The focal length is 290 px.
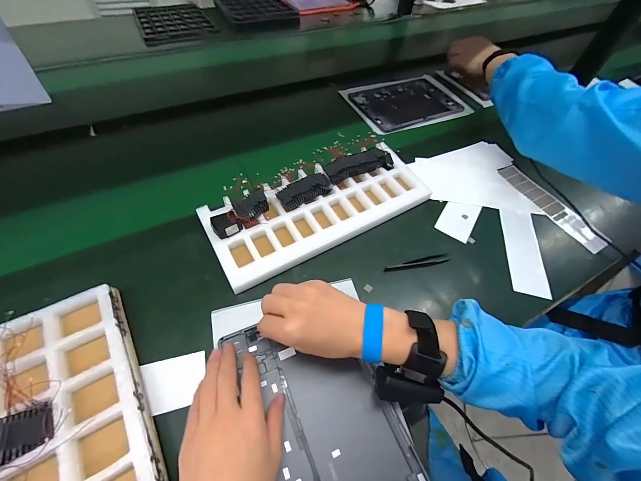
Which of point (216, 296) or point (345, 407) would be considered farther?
point (216, 296)

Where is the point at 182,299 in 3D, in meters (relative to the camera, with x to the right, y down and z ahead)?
(-0.189, 0.081, 0.394)

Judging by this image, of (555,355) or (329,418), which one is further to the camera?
(329,418)

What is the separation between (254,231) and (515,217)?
0.48 m

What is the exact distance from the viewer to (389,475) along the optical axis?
0.30m

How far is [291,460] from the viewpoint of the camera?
0.30 metres

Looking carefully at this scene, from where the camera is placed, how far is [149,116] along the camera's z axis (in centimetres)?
65.2

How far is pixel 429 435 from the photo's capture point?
49.4 centimetres

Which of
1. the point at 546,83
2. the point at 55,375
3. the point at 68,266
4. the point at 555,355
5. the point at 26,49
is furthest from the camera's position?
the point at 26,49

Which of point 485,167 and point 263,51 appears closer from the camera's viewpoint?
point 485,167

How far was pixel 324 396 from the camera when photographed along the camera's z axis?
339 millimetres

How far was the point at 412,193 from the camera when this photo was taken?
50.0 centimetres

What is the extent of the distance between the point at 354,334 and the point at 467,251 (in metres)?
0.28

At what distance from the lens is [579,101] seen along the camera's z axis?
1.336ft

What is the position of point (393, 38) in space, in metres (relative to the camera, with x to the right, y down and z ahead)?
(0.300, -0.827, 1.177)

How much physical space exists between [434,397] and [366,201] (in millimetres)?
303

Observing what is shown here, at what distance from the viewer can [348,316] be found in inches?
12.02

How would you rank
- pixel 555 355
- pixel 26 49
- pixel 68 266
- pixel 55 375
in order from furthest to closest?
pixel 26 49 > pixel 68 266 > pixel 55 375 > pixel 555 355

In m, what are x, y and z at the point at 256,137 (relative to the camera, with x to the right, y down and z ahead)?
(-0.179, -0.289, 0.802)

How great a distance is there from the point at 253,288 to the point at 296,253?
3.10 inches

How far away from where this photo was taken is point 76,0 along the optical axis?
1698 millimetres

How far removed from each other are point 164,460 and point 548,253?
23.93 inches

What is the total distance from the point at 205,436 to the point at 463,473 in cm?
42.4
